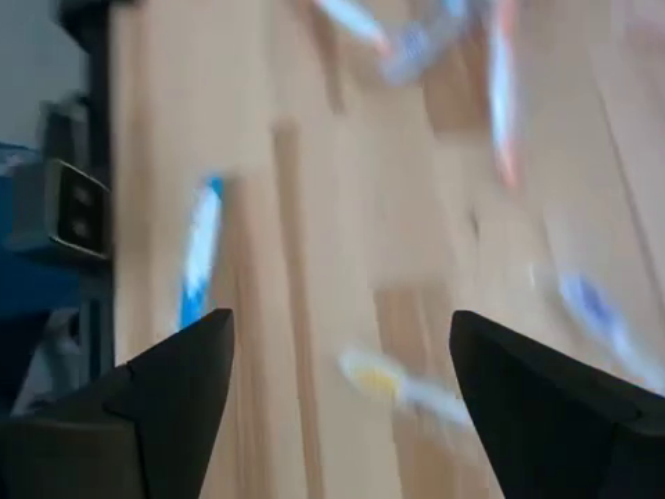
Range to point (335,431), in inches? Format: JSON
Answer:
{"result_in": 8.5}
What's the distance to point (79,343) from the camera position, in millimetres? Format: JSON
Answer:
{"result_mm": 238}
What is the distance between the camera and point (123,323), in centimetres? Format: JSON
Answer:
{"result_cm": 23.7}
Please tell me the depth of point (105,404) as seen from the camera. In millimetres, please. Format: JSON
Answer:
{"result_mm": 59}
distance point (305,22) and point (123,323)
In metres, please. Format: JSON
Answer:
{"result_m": 0.207}
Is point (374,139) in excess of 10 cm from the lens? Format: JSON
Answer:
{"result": true}
